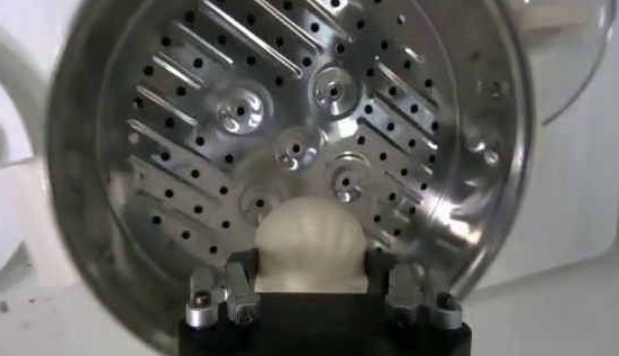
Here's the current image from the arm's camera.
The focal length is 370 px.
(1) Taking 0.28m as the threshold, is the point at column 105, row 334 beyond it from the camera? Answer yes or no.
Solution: Yes
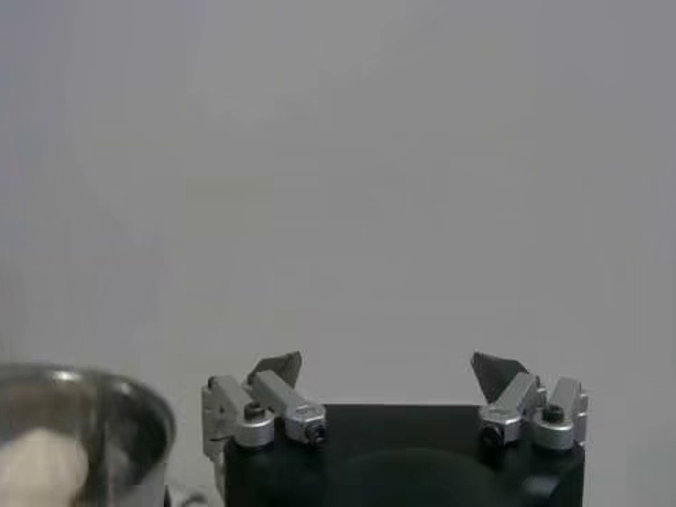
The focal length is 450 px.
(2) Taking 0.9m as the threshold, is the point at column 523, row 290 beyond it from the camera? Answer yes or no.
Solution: No
